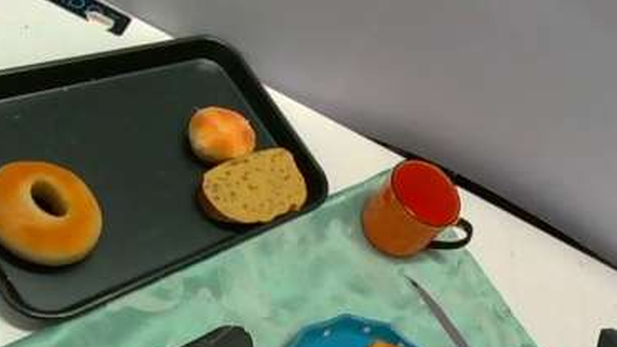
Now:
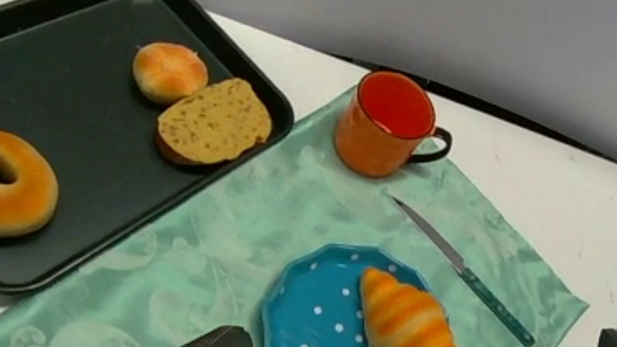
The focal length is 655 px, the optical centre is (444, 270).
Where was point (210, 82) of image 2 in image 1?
[256, 148]
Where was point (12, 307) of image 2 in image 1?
[38, 332]
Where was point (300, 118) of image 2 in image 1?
[333, 192]
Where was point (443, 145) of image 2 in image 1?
[463, 235]
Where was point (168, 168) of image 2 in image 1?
[205, 222]
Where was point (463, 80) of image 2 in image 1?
[488, 177]
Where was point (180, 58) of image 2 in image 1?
[233, 124]
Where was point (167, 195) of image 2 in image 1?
[200, 246]
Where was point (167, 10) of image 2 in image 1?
[227, 79]
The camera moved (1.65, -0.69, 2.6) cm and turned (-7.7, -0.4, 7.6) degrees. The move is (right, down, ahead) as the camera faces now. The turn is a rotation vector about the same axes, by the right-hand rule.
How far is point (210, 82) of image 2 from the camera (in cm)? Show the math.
In image 1: (256, 148)
Lens distortion: small
Without the rotation = (256, 148) rotated by (7.7, 0.4, -7.6) degrees = (234, 82)
Shift in x = 234 − 210 = 24 px
Pixels from centre = 234 − 444 = -210 px
Depth = (focal length × move right − pixels from centre × move ahead) / shift = (655 × 1.65 − (-210) × 2.6) / 24 = (1080.75 − (-546)) / 24 = 1626.75 / 24 = 67.8 cm
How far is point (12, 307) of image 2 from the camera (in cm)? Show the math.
In image 1: (38, 332)
Lens distortion: too large to triangulate
Depth by eye ≈ 50.7 cm
